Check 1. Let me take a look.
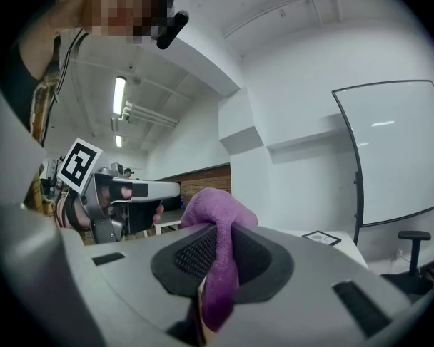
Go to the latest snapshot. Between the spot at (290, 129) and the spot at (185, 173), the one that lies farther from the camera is the spot at (185, 173).
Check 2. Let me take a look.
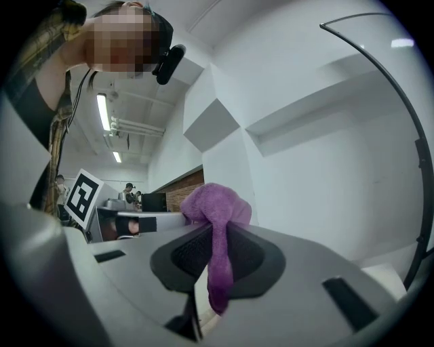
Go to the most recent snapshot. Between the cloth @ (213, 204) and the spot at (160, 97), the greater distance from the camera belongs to the spot at (160, 97).
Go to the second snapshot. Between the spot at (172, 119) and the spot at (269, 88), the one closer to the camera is the spot at (269, 88).
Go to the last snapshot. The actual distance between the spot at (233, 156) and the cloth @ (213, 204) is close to 480 mm.
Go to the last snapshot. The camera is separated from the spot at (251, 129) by 562 mm.
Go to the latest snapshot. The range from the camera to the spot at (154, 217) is 101 mm.
